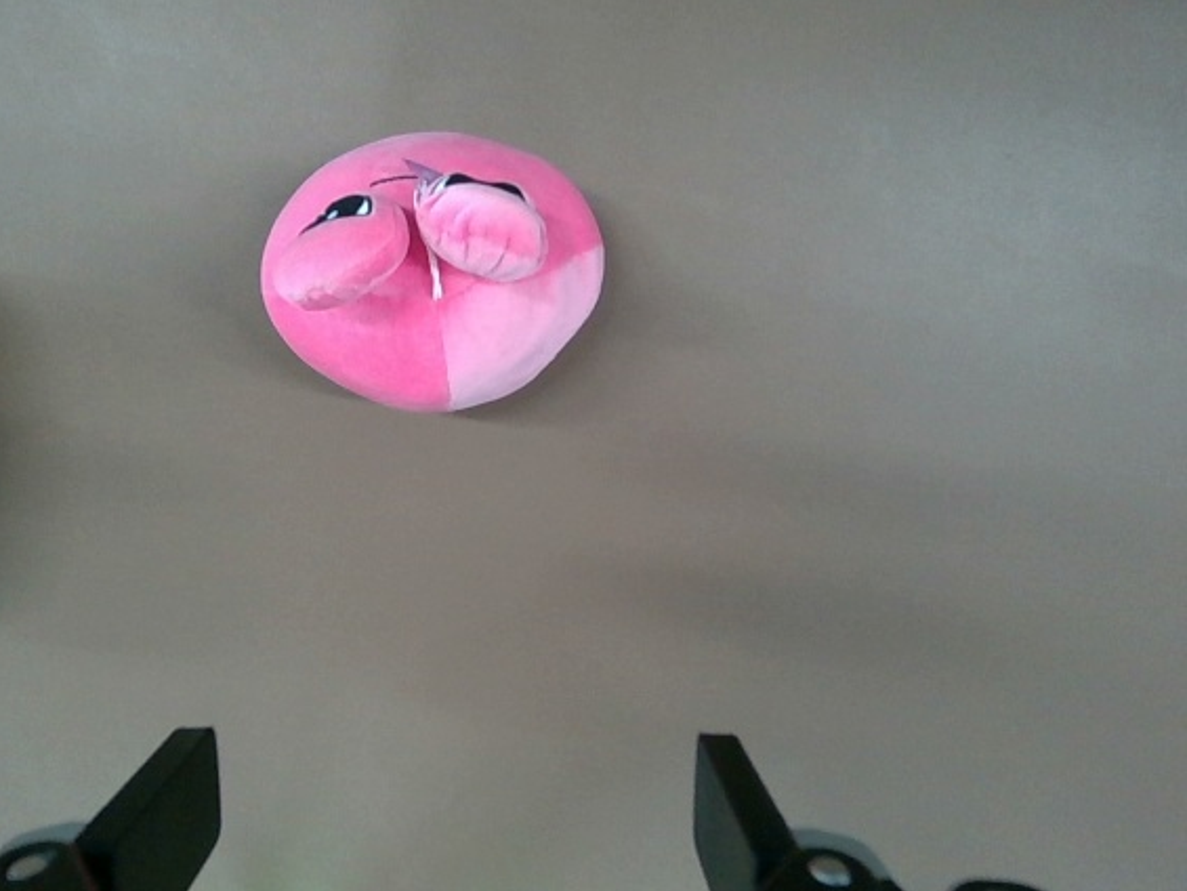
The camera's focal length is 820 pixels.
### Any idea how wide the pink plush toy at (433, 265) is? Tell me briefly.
0.163 m wide.

